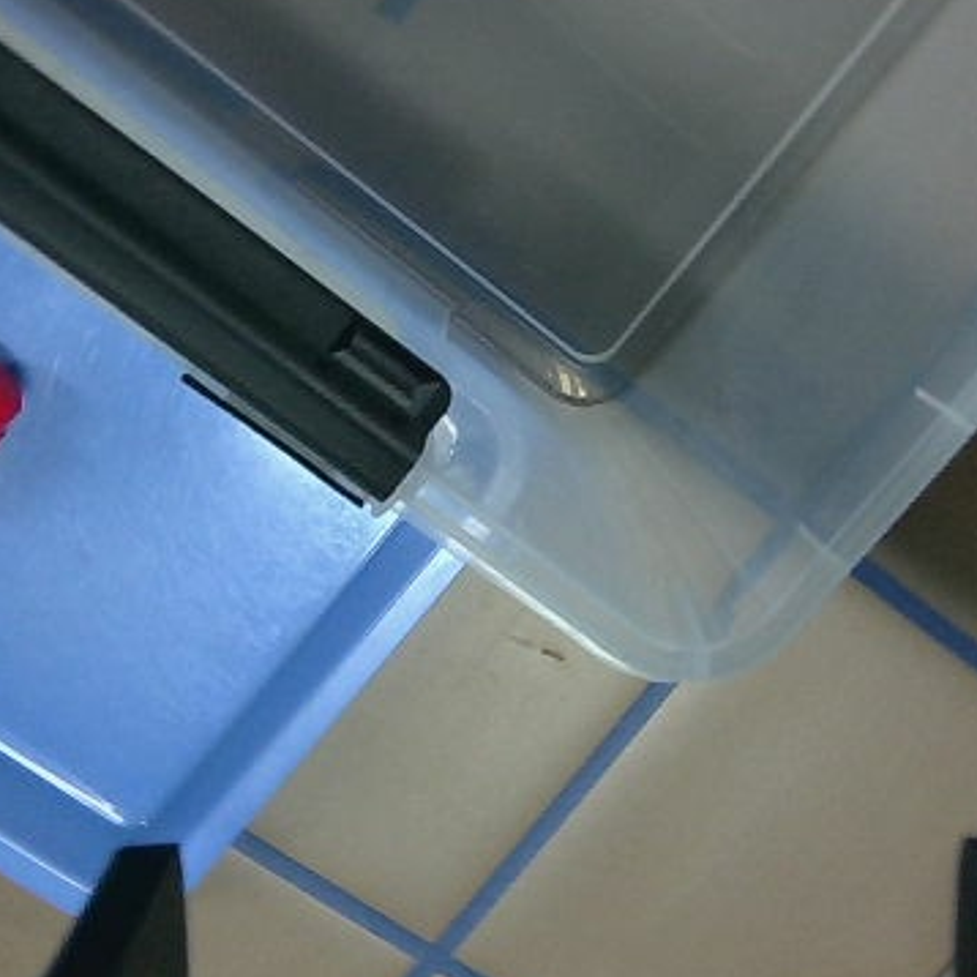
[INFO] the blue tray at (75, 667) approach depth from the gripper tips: 32.1 centimetres.
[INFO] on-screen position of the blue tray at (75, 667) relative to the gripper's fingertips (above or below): Above.
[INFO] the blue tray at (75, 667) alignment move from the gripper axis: Left: 16.9 centimetres, down: 8.0 centimetres.
